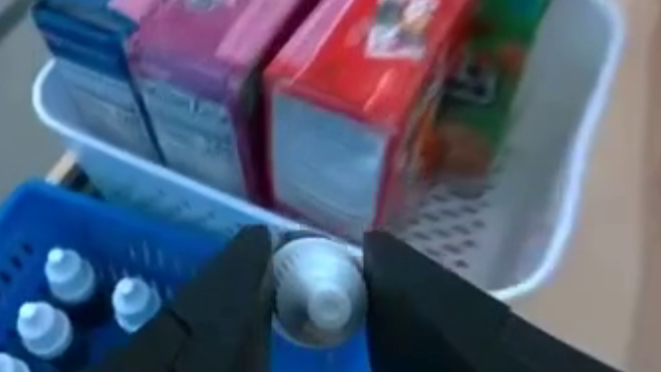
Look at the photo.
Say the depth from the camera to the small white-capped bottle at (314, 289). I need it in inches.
roughly 3.7 inches
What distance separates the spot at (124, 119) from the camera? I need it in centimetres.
roughly 22.0 centimetres
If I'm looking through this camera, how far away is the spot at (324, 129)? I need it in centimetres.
roughly 18.5 centimetres
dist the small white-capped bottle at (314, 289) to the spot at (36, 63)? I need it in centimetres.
roughly 162.0 centimetres
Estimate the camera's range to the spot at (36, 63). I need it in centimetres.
roughly 151.0 centimetres
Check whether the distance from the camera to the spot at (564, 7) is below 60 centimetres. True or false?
true
